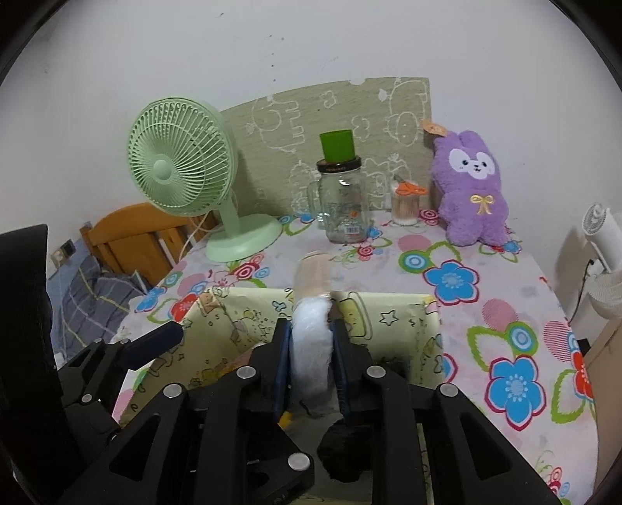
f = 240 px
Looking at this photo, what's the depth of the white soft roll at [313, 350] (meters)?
0.094 meters.
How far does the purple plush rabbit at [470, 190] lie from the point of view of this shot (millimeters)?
303 millimeters.
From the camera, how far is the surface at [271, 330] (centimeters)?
20.8 centimeters.
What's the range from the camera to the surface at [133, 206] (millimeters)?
632 millimeters.
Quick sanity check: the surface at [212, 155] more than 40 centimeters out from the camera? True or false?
False.
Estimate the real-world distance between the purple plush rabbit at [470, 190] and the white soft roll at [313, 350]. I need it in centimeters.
36.4 centimeters.
